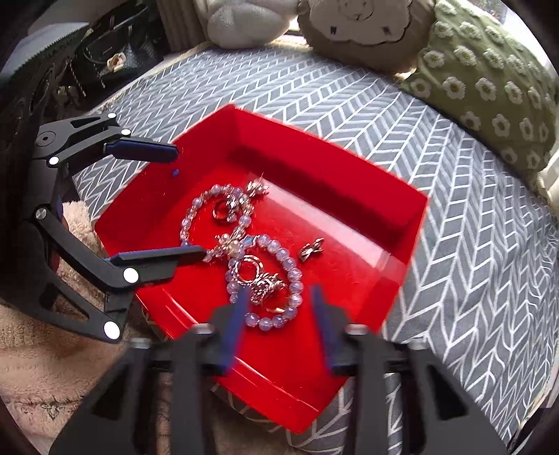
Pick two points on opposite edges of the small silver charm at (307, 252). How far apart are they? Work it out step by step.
Physical size ≈ 2.2 cm
Edge pixels: (298, 257), (323, 244)
Apparent size = √((323 − 298)² + (257 − 244)²) = 28 px
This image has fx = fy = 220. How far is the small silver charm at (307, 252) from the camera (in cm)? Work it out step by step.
Depth = focal length × physical size / apparent size = 220 × 2.2 / 28 = 17.3 cm
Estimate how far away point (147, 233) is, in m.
0.184
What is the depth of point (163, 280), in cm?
9.9
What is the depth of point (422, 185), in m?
0.201
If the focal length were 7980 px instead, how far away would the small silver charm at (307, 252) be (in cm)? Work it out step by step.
Depth = focal length × physical size / apparent size = 7980 × 2.2 / 28 = 627.0 cm
